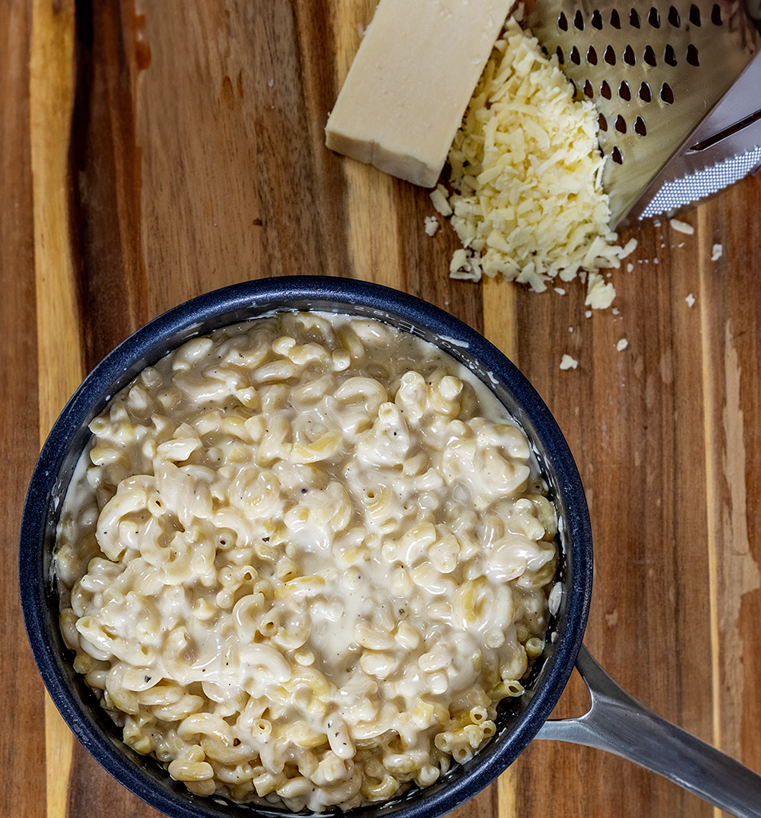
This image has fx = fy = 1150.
**How wide must the gripper open to fit around the shredded cheese pile at pixel (529,177), in cm? Return JSON.**
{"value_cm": 6.9}

**Work out how far the shredded cheese pile at pixel (529,177) is from the camera's viewpoint. Measure in cm. Return JSON.**
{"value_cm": 45.2}

**Roughly how long would you say the shredded cheese pile at pixel (529,177) is, in cm? Return JSON.**
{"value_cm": 10.5}

